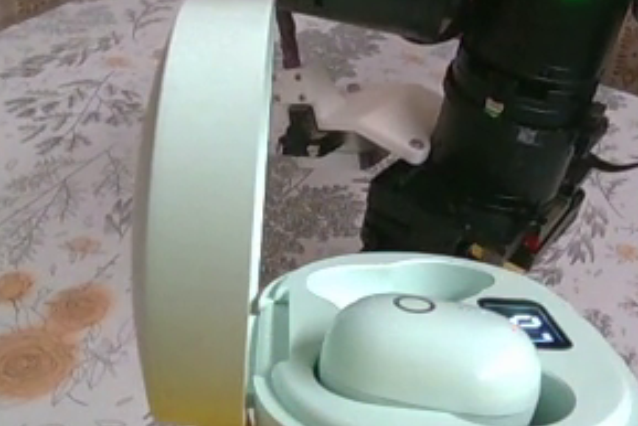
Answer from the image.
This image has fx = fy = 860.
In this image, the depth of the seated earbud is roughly 0.076 m.
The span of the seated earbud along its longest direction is 0.020 m.
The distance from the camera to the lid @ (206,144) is 0.065 m.
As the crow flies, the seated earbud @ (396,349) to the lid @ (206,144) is 0.025 m.
